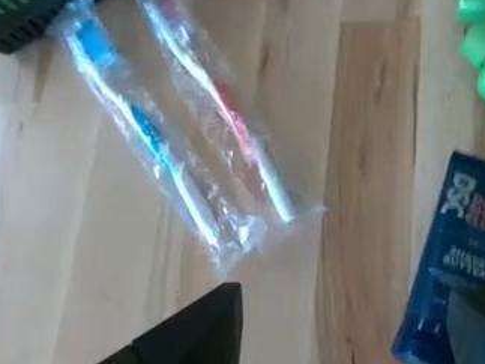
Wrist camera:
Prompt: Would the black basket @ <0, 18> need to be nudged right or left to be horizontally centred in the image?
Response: Right.

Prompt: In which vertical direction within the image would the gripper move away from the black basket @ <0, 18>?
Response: Down.

